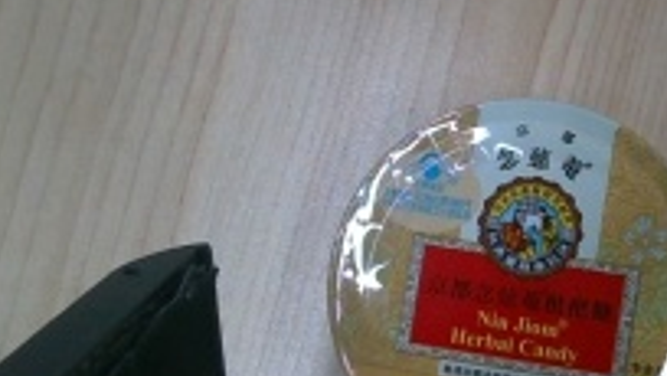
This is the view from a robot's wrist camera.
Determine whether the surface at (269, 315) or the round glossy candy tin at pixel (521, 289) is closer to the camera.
Should be the round glossy candy tin at pixel (521, 289).
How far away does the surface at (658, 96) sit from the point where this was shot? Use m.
It's roughly 0.142 metres from the lens.
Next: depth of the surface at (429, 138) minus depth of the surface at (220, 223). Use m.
Roughly -0.031 metres.
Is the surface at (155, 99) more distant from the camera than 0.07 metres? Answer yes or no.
Yes
